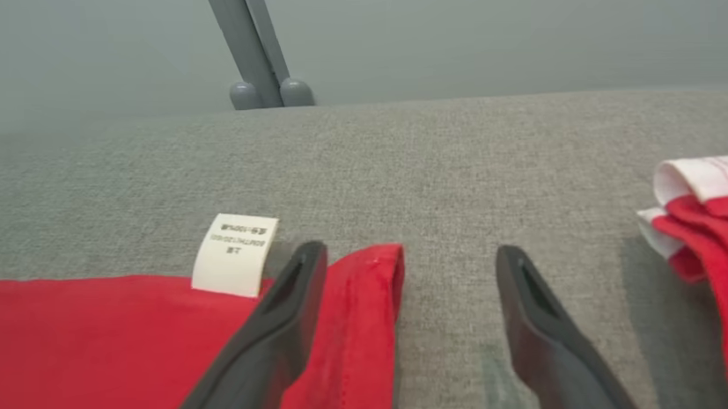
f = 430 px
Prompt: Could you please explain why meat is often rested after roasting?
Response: Resting helps the meat keep more of its juices when it is cut.

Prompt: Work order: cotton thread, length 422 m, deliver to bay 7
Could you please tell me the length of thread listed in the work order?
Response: 422 m

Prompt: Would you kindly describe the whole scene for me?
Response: A piece of red fabric with a white printed label lies on a grey textured surface, and some red and white fabric is at the right edge. Two dark gripper fingers reach in from the bottom, with one in front of the red fabric. Behind the surface is a plain grey background with two grey bars that have rounded ends.

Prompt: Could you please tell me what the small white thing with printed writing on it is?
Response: A fabric label

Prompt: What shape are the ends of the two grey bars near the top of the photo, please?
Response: Rounded

Prompt: What distance separates the spot at (553,407) from the camera?
Response: About 6.7 centimetres.

